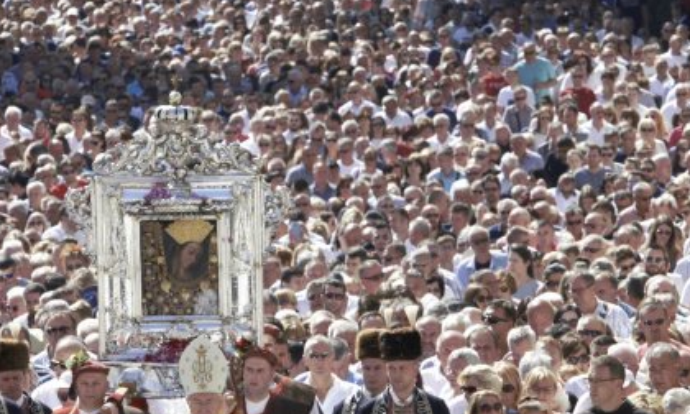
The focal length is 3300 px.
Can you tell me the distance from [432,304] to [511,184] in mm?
7028

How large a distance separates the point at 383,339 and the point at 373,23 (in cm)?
2780

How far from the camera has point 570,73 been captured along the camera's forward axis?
3387cm

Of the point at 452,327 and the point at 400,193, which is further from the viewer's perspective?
the point at 400,193

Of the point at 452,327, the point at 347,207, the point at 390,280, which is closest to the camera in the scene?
the point at 452,327

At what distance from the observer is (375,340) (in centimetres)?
1500

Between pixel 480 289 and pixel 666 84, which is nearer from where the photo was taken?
pixel 480 289

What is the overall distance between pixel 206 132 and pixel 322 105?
1493 cm

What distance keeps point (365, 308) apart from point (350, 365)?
177 centimetres

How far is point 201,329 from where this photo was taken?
17830mm

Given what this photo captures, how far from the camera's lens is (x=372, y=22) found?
140 feet

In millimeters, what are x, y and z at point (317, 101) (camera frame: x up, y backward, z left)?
(1071, -33316, 274)

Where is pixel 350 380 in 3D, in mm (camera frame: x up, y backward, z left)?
(-885, -16831, -29)

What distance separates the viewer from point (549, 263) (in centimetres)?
2047

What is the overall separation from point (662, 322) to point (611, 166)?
427 inches

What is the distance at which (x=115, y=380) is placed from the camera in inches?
669

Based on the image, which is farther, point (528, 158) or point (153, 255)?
point (528, 158)

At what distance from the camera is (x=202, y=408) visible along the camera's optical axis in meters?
14.3

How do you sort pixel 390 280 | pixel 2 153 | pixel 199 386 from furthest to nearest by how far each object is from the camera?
pixel 2 153 > pixel 390 280 > pixel 199 386

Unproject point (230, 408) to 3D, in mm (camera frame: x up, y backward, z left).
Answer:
(-894, -14639, 507)

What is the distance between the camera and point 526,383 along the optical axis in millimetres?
14504

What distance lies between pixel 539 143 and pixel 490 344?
527 inches

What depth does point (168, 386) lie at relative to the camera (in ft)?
55.6
